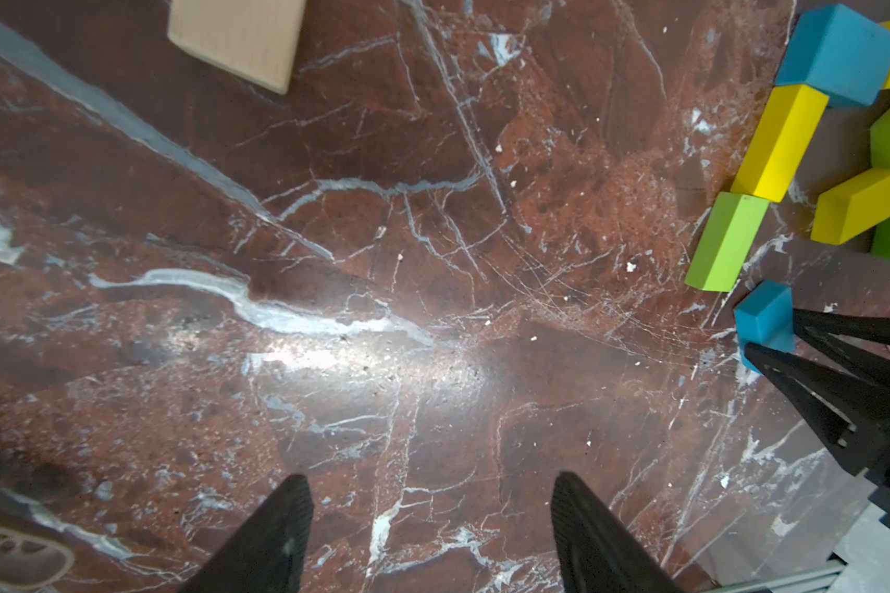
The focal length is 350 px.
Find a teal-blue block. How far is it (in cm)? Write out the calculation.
Pixel: (765, 313)
Endpoints: (762, 283), (765, 345)
Span in the image = sqrt((765 - 762)^2 + (345 - 283)^2) = 62 px
Real span ≈ 3.9 cm
Depth = focal length * real span / span in the image = 350 * 3.9 / 62 = 22.0 cm
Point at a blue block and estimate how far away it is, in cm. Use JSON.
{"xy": [841, 52], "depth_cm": 16.7}
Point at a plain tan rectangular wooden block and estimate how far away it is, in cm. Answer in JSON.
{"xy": [233, 22], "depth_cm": 9.3}
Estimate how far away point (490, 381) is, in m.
0.186
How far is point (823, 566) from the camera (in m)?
0.523
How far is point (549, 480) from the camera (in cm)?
23.2
